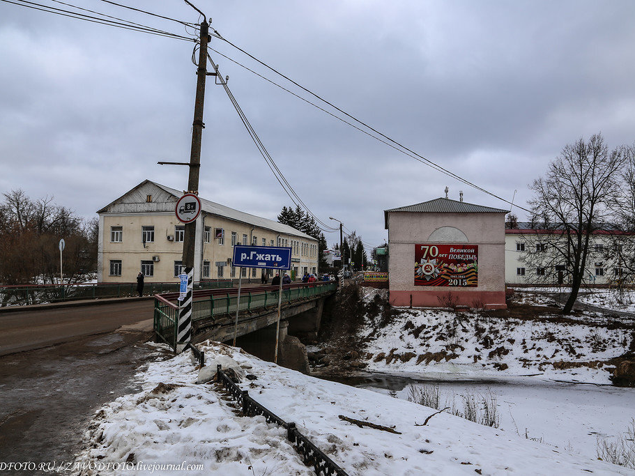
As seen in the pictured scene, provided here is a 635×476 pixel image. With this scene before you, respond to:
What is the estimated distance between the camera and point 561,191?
942 inches

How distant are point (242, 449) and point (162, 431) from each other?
1.05 meters

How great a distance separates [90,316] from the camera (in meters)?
14.9

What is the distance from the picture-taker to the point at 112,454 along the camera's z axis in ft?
13.6

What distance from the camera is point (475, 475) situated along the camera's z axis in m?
5.30

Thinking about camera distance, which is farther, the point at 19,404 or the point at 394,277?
the point at 394,277

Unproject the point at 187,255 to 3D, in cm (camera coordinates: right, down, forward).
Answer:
(-298, 40, 884)

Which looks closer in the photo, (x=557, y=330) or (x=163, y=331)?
(x=163, y=331)

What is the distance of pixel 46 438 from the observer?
452 cm

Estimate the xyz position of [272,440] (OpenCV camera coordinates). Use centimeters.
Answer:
(-55, 248, 473)

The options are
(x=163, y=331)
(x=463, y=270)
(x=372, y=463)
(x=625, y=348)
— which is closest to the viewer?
(x=372, y=463)

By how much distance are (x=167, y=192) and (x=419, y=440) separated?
3316 centimetres

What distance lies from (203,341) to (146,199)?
95.6 feet

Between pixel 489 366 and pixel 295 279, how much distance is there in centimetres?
3375

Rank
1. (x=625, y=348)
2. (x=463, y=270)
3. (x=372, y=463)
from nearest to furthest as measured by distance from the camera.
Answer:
(x=372, y=463), (x=625, y=348), (x=463, y=270)

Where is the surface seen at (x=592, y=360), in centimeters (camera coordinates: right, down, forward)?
(1348, 603, 1889)

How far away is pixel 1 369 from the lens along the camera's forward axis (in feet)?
23.6

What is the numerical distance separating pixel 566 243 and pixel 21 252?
36835 mm

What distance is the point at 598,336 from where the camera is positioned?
20226 millimetres

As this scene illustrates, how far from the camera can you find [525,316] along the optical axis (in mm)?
24000

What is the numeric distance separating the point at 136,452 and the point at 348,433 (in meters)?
3.21

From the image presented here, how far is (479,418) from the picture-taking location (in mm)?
12239

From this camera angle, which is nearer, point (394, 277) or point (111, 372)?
point (111, 372)
